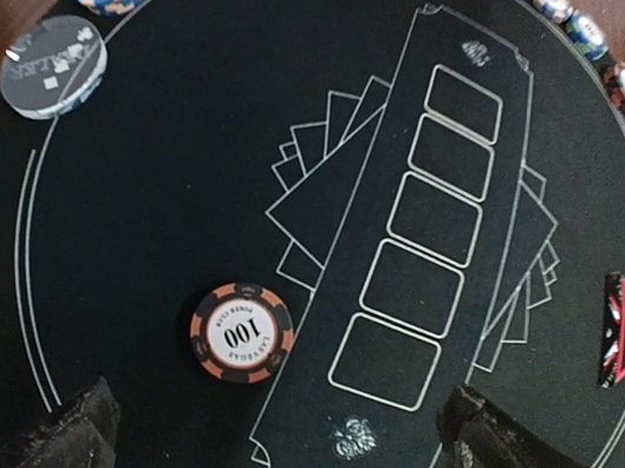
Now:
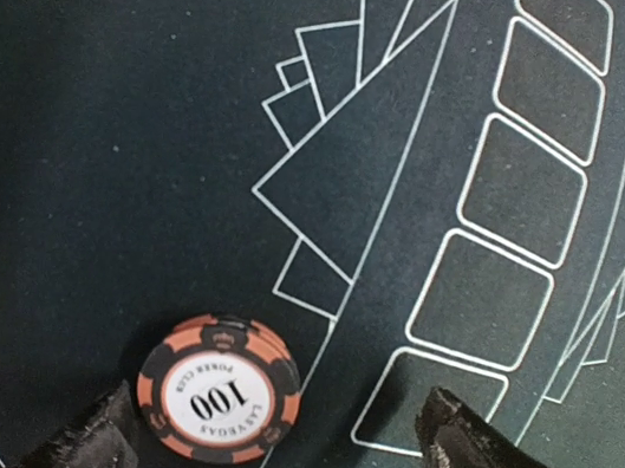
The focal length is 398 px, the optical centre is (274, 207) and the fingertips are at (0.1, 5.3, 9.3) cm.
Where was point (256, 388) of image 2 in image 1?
[266, 324]
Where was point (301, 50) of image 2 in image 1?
[293, 138]
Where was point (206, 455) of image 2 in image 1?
[231, 376]
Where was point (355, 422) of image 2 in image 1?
[330, 367]
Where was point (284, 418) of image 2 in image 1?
[283, 347]
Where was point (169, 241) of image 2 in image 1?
[215, 240]
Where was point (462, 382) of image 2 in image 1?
[404, 342]
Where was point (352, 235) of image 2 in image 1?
[323, 240]
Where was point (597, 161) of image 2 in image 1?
[490, 198]
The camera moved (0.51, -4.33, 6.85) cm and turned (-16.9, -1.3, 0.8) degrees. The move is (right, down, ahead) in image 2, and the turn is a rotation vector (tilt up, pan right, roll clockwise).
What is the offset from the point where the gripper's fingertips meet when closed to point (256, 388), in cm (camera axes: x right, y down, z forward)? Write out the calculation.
In image 1: (266, 324)
Lens distortion: noticeable, but triangulation still works here
Without the rotation = (266, 324) rotated by (16.9, 1.3, -0.8) degrees = (276, 203)
Shift in y = 203 − 388 = -185 px
Pixels from centre = 203 − 207 = -4 px
Depth = (focal length × move down − pixels from centre × move ahead) / shift = (398 × (-4.33) − (-4) × 6.85) / (-185) = (-1723.34 − (-27.4)) / (-185) = -1695.94 / (-185) = 9.2 cm
Right of the camera ≈ -0.4 cm
Down from the camera ≈ 4.5 cm
From the fingertips = (right, down, depth) − fingertips = (-0.4, 4.5, 9.2) − (0.1, 5.3, 9.3) = (-0.5, -0.8, -0.1) cm
Between the fingers? yes
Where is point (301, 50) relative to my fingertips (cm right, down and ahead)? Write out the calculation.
In image 1: (293, 138)
Lens distortion: too large to triangulate
Depth by eye ≈ 9.6 cm
Right of the camera ≈ 0.7 cm
Down from the camera ≈ -4.0 cm
From the fingertips = (right, down, depth) − fingertips = (0.7, -4.0, 9.6) − (0.1, 5.3, 9.3) = (0.6, -9.3, 0.3) cm
Between the fingers? no
